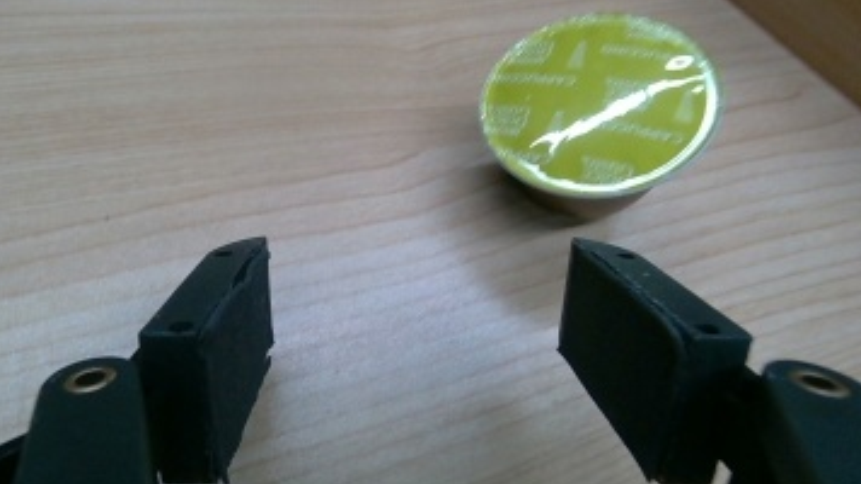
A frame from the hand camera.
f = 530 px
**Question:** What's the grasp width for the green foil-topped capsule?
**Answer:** 2.0 in

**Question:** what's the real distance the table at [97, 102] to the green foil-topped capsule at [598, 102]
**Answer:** 5.5 in

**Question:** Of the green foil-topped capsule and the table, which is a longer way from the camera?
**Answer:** The table

